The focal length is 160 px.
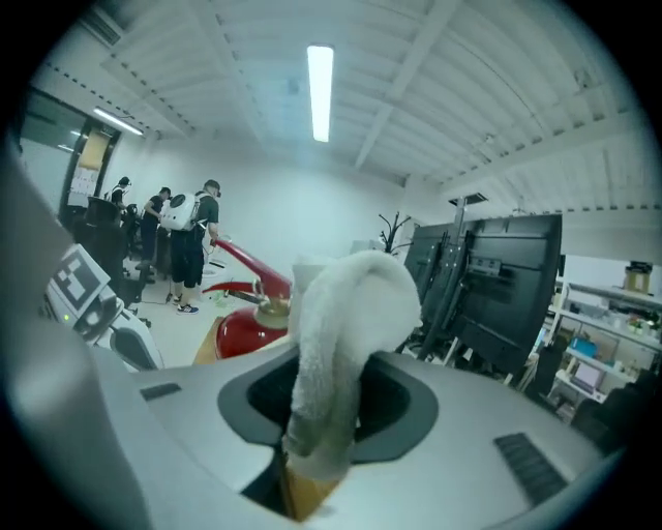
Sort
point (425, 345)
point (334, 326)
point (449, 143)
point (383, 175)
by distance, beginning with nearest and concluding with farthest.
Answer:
1. point (334, 326)
2. point (425, 345)
3. point (449, 143)
4. point (383, 175)

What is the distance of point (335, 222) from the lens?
2.393 meters

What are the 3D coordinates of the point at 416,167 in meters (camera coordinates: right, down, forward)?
(1.362, -1.501, 2.043)

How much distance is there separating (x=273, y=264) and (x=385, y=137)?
8.039ft

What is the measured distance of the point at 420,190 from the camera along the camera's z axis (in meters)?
2.273

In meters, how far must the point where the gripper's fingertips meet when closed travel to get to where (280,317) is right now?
0.077

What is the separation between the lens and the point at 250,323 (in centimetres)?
15.6

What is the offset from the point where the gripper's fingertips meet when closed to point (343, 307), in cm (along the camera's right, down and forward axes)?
(1.3, -3.3, -3.8)

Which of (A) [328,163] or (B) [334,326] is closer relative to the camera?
(B) [334,326]

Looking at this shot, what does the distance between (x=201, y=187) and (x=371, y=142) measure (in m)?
2.846

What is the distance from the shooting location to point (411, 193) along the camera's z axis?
2.272 m

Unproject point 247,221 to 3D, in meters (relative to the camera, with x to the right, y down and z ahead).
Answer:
(-1.308, -0.667, 2.286)

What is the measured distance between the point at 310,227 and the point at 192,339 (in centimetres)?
210.9

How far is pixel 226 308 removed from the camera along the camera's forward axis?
203.0cm

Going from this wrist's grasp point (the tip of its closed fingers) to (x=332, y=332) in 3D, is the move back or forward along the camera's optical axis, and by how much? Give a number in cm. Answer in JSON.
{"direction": "back", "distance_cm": 4.0}

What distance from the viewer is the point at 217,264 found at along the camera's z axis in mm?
2187

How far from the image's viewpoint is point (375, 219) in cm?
242.9

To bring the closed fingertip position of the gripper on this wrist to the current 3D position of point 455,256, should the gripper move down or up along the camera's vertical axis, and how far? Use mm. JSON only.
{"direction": "up", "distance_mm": 90}

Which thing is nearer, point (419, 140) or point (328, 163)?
point (419, 140)

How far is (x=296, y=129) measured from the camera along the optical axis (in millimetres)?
1950

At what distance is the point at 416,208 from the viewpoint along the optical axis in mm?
2292

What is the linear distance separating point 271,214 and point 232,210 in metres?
0.690

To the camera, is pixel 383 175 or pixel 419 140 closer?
pixel 419 140

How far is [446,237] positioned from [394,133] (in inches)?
61.89

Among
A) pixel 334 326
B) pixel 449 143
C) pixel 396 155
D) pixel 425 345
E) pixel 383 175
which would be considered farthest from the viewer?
pixel 383 175

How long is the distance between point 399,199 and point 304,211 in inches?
63.50

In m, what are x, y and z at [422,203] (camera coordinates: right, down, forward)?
(1.549, -0.989, 2.289)
